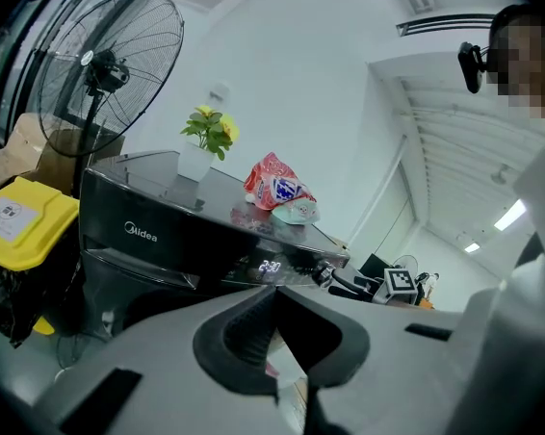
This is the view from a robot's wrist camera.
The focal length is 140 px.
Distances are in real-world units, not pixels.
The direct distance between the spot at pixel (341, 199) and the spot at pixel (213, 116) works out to 144.0 cm.
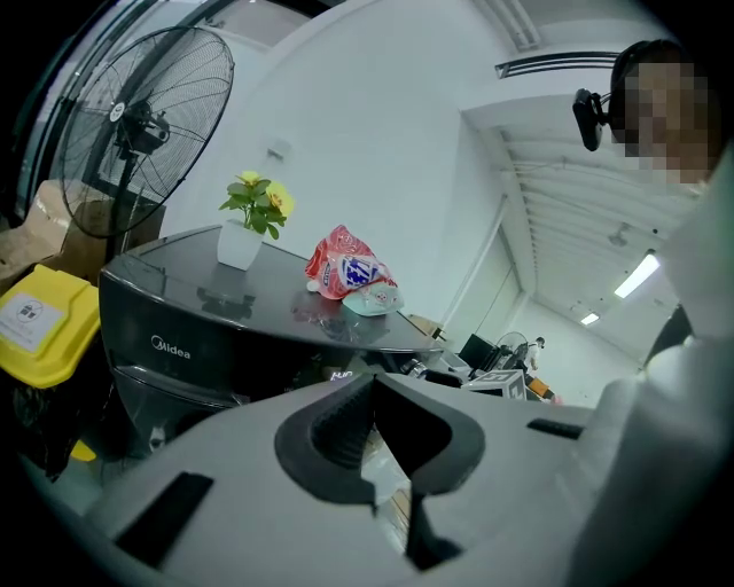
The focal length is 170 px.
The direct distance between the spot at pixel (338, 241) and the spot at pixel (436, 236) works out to 112.7 cm.
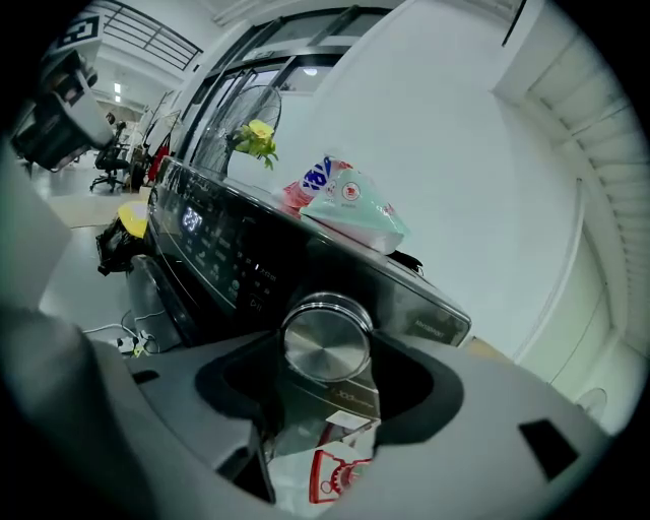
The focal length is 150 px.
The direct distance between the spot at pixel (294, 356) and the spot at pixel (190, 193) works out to 20.7 cm.
